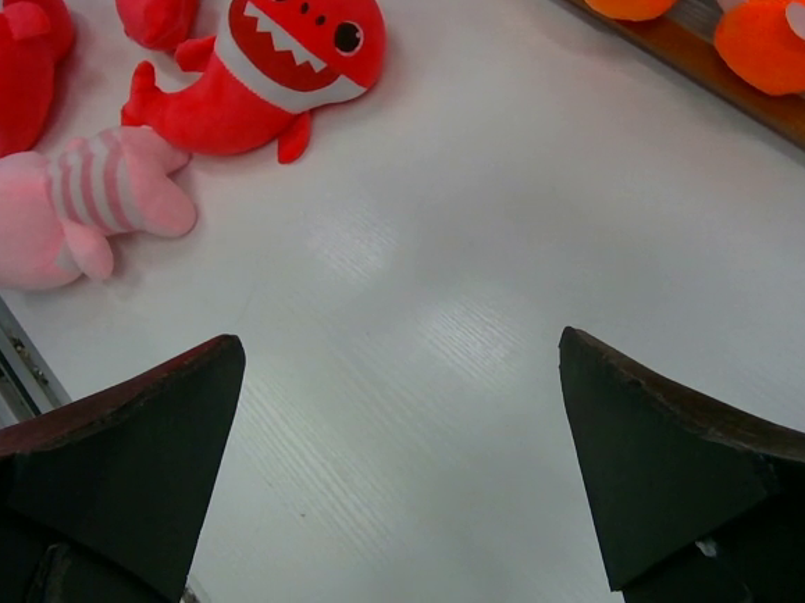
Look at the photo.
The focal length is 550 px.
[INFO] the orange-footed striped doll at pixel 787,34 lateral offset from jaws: right: 198 mm
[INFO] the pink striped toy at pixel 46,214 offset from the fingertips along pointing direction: 212 mm
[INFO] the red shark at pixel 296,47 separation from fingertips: 309 mm
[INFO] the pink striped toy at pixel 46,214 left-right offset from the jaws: left: 269 mm
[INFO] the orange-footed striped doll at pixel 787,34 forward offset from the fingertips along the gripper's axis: 195 mm
